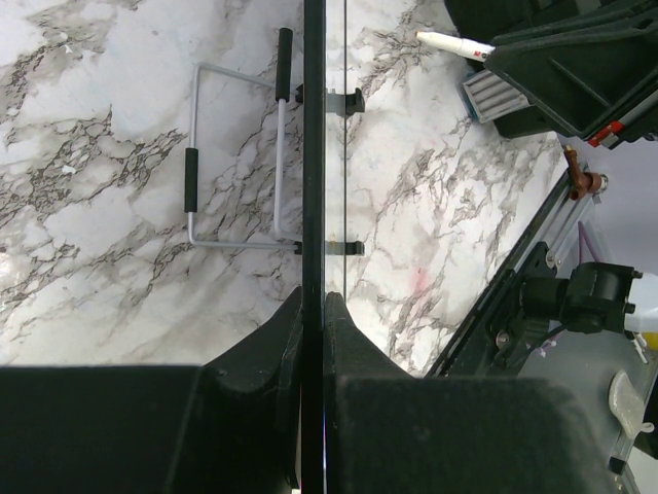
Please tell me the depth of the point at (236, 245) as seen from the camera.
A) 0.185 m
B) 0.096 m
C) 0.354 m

C) 0.354 m

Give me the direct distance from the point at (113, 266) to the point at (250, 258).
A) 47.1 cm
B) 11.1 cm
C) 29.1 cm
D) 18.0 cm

B) 11.1 cm

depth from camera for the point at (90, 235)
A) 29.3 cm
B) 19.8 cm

A) 29.3 cm

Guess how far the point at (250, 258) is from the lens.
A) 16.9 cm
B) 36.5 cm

B) 36.5 cm

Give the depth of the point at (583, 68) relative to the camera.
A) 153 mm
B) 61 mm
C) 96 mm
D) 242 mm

D) 242 mm

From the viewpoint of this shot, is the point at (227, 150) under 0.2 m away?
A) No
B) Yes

A) No

